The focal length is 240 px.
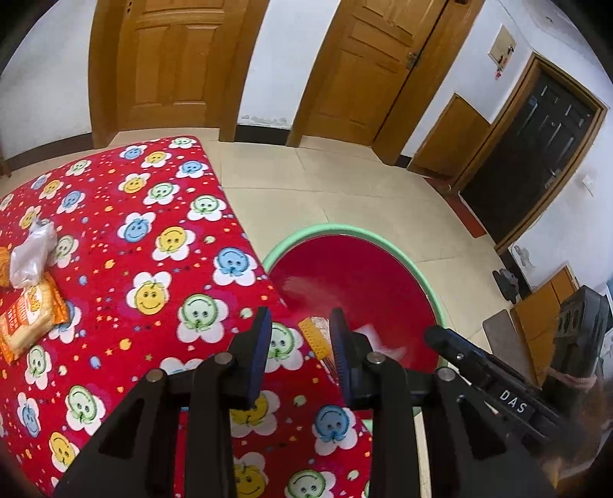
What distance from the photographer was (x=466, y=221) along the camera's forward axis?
1766 millimetres

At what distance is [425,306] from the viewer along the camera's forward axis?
0.938 feet

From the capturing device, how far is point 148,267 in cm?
16.0

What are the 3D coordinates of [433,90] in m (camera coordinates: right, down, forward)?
(0.978, -1.235, 1.265)

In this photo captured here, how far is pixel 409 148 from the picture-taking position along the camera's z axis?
1.747 meters

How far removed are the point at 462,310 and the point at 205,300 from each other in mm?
1340

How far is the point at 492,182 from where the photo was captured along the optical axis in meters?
1.744

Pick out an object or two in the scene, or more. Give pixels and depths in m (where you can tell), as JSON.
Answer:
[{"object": "orange wrapper", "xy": [316, 337], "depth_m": 0.410}, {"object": "clear plastic bag", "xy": [33, 253]}, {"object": "tabletop", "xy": [115, 215], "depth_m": 0.177}]

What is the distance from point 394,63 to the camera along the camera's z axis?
1.273m

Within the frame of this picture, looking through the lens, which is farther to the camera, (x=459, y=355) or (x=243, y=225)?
(x=243, y=225)

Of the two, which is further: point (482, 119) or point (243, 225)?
point (482, 119)

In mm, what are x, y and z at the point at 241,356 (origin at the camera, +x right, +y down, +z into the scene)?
(-24, 39, 80)

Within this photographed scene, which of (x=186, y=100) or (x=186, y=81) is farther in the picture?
(x=186, y=100)

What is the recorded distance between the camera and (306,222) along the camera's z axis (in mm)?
1091

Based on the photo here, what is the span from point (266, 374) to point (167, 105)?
167.3 centimetres

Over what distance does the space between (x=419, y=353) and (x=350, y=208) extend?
1.074 meters

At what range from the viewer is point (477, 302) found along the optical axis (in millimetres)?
1150

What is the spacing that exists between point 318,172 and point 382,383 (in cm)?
143.8
